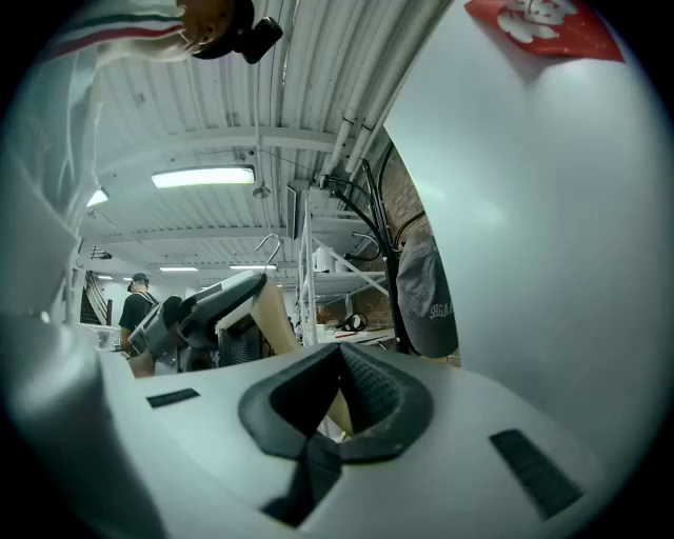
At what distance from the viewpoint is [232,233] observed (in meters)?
2.641

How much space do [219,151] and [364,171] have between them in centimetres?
182.1

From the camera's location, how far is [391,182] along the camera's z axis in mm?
1208

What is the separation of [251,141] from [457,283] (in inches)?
70.58

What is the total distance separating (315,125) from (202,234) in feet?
8.950

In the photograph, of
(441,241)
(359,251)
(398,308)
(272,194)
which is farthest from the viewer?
(272,194)

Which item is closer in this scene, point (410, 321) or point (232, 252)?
point (410, 321)

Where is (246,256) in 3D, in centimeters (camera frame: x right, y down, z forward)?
(-226.5, -26.3, 362.5)

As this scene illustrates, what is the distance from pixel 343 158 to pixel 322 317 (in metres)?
1.641

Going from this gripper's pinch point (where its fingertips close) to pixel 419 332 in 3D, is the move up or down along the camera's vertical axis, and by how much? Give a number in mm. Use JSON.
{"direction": "down", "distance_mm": 94}

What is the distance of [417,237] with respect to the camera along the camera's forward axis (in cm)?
34.6

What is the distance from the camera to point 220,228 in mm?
2578

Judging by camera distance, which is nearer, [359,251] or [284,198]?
[359,251]

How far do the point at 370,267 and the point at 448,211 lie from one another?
1452 millimetres

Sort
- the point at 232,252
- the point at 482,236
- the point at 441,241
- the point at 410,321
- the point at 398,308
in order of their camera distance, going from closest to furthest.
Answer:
1. the point at 482,236
2. the point at 441,241
3. the point at 410,321
4. the point at 398,308
5. the point at 232,252

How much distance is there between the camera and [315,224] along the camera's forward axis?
1214 millimetres

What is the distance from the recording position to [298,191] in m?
1.789

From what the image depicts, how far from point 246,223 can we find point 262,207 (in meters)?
0.597

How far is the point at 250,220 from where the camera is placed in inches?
101.72

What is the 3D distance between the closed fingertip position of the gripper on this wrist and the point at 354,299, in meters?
1.963

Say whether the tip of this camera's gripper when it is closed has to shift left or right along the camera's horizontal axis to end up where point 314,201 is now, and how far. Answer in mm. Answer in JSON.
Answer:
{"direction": "left", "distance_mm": 293}

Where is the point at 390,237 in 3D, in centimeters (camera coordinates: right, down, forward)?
(16.5, -9.4, 49.1)

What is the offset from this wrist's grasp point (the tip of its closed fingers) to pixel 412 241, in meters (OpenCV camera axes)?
(0.174, -0.111, 0.234)

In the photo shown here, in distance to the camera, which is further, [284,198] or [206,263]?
[206,263]

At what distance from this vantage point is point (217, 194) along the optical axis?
185.1cm

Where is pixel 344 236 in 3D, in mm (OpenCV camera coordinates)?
(59, -285, 1464)

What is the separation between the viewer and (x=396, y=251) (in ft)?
1.519
